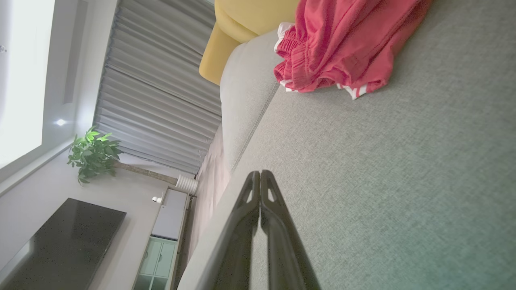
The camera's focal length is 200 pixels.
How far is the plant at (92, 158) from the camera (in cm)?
315.1
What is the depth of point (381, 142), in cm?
14.8
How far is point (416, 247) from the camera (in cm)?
11.1
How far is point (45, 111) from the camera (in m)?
2.556
